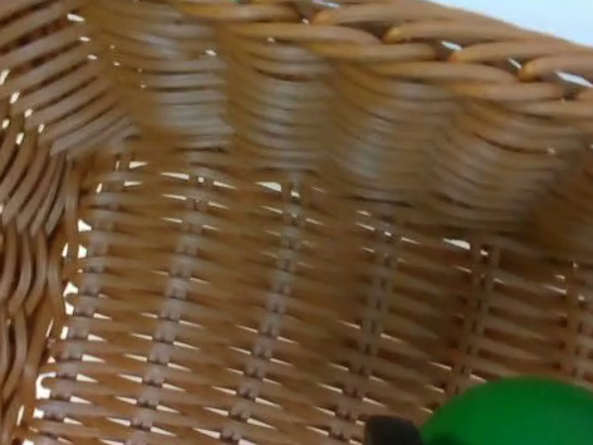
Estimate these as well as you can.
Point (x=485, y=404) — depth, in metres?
Around 0.123 metres.
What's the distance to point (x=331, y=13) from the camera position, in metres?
I'd estimate 0.149 metres.
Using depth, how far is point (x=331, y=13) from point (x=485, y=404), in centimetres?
They're about 7.7 centimetres apart.
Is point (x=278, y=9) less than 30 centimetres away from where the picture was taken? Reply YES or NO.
YES
